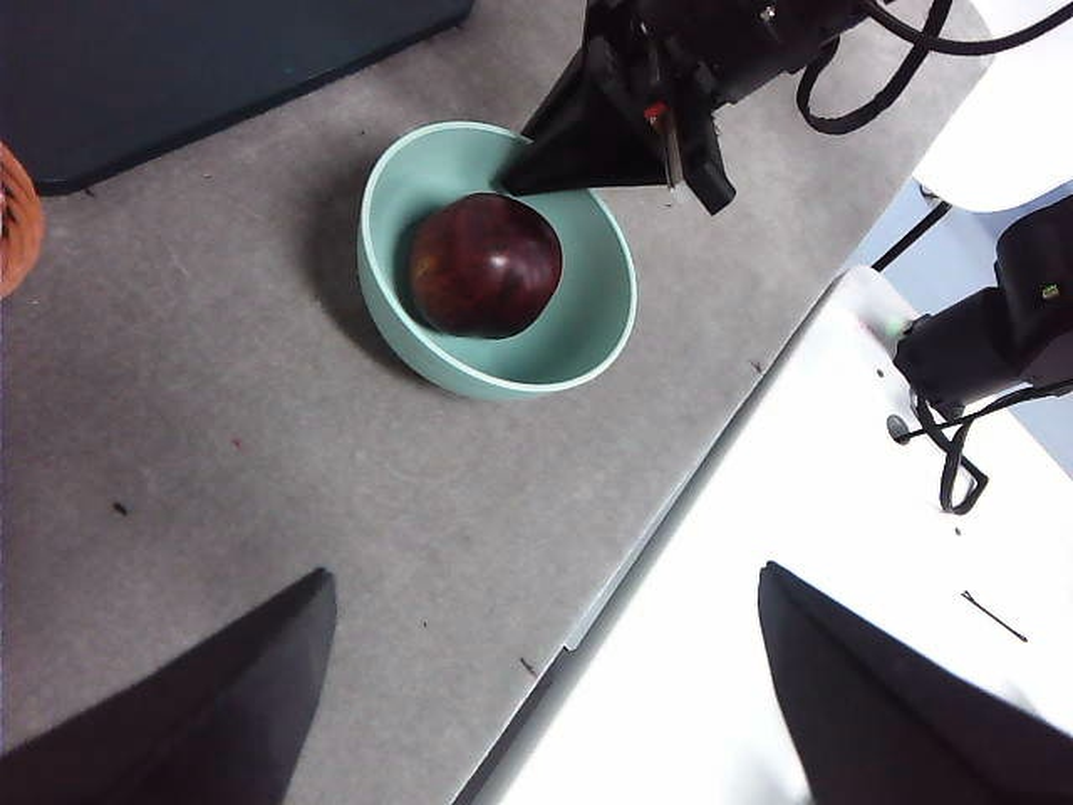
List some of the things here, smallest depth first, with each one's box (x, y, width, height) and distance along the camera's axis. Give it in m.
- orange wicker basket: [0, 143, 45, 156]; 0.213 m
- dark red apple: [409, 193, 153, 146]; 0.292 m
- dark gray tray: [0, 0, 473, 195]; 0.296 m
- mint green bowl: [359, 122, 278, 277]; 0.337 m

